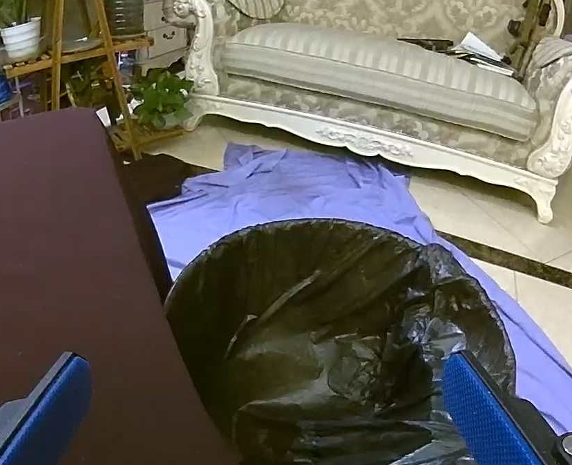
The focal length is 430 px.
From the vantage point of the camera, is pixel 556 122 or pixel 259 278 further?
pixel 556 122

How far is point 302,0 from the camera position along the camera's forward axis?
1945mm

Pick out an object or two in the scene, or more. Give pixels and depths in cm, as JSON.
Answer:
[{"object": "white sofa", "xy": [378, 68], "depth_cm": 143.3}, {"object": "plant stand", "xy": [74, 34], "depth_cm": 129.3}, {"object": "black-lined bin", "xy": [336, 358], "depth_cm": 42.3}]

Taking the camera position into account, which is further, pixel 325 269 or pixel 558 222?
pixel 558 222

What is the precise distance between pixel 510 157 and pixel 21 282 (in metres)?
1.604

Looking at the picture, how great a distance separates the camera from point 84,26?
130.8cm

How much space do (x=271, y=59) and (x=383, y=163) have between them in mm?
608

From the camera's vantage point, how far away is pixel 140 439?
151 mm

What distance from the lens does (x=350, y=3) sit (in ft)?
6.139

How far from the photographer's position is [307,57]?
150.0cm

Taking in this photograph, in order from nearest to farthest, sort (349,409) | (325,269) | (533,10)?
1. (349,409)
2. (325,269)
3. (533,10)

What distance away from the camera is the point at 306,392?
1.295ft

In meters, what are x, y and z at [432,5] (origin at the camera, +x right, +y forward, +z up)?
(0.710, 1.745, 1.083)

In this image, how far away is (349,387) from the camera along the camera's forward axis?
0.399m

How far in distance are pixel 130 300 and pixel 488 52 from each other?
1.929 m

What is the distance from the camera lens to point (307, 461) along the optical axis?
31.8cm

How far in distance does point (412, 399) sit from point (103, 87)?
1527 millimetres

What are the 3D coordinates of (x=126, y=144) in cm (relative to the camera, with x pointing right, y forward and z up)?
(-62.9, 157.8, 34.9)
